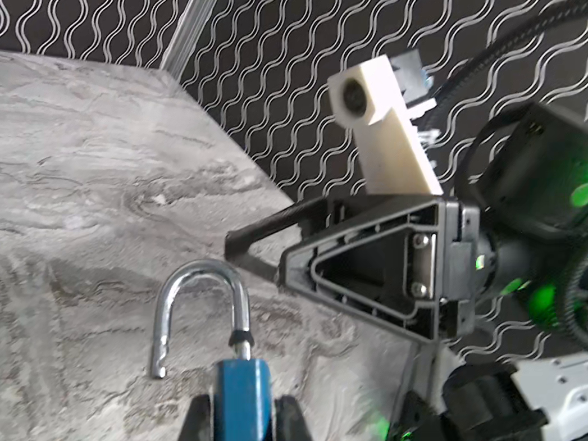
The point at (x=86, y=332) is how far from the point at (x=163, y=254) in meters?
~0.134 metres

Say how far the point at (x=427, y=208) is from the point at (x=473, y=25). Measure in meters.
Roughly 0.533 metres in a straight line.

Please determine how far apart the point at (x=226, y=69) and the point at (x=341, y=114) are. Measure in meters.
I get 0.652 metres.

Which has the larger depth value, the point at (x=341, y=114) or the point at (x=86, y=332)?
That's the point at (x=86, y=332).

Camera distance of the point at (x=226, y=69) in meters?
Somewhere near 0.803 metres.

